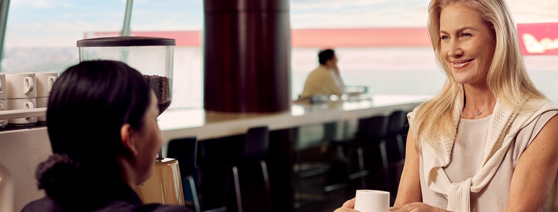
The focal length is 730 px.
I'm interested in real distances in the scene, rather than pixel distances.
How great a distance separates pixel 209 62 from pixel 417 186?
5.09m

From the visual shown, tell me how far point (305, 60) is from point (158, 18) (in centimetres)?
202

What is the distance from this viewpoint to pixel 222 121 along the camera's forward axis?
242 inches

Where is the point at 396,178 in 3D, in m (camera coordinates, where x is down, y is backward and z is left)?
(0.80, -8.06, -1.30)

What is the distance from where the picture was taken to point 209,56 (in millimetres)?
6955

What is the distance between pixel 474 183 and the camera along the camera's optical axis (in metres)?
1.85

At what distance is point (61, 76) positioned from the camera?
1.27 m

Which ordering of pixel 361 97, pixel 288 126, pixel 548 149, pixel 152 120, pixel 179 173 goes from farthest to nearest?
pixel 361 97 → pixel 288 126 → pixel 179 173 → pixel 548 149 → pixel 152 120

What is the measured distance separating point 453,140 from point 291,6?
708cm

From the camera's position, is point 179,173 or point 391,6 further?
point 391,6

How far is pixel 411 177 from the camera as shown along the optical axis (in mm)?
2035

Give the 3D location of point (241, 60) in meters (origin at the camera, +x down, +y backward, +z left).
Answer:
(-0.42, -6.79, 0.34)

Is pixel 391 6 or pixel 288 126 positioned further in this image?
pixel 391 6

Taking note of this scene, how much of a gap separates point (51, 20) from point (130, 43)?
337 inches

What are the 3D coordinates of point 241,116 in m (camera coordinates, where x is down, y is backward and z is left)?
(0.10, -6.64, 0.34)

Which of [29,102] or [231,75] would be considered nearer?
[29,102]

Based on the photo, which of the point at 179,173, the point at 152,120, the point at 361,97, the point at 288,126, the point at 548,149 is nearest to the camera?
the point at 152,120

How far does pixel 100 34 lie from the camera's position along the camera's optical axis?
9795 mm

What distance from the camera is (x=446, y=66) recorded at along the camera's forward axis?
6.51 ft

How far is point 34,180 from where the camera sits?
208 centimetres

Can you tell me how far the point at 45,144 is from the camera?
2.10 m

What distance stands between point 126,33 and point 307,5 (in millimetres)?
2444

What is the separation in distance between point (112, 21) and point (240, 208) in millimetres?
4593
